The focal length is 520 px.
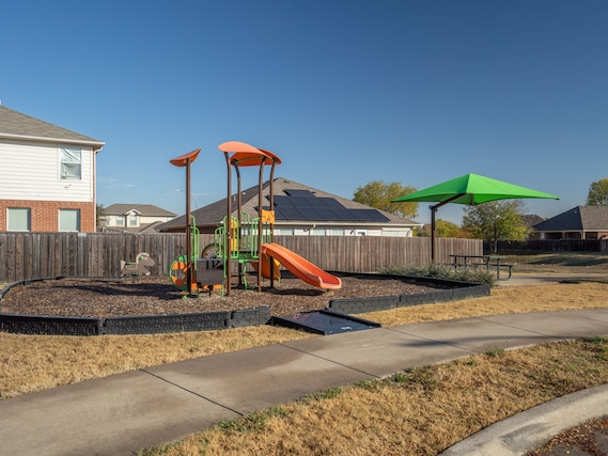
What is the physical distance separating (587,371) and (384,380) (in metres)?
2.35

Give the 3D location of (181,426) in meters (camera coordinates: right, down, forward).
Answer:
(-0.95, 1.53, 4.05)

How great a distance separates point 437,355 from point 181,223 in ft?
104

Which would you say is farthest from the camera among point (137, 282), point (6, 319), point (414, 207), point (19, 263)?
point (414, 207)

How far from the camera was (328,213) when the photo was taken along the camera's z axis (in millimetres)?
31540

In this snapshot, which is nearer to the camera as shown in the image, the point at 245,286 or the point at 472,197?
the point at 245,286

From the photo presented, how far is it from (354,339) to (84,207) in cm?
1822

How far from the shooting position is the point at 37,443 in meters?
3.74

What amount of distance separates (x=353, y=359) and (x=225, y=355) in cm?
153

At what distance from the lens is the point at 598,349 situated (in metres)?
6.75

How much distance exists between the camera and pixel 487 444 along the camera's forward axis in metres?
3.86

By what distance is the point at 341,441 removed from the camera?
3.83m

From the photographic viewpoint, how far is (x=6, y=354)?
644 centimetres

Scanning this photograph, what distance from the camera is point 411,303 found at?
10629 mm

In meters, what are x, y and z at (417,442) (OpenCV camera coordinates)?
(0.84, 1.58, 3.86)

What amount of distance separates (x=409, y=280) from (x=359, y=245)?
28.8ft

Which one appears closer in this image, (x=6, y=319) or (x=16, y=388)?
(x=16, y=388)

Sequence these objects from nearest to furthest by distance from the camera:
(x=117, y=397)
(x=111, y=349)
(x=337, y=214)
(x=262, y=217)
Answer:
(x=117, y=397) → (x=111, y=349) → (x=262, y=217) → (x=337, y=214)

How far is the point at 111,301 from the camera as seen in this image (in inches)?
402

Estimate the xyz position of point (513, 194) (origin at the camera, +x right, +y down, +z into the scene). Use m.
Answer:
(6.29, -0.99, 15.73)

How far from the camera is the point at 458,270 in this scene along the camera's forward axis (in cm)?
1643

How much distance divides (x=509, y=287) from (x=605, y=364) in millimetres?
9173

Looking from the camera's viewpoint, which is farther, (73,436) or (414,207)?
(414,207)
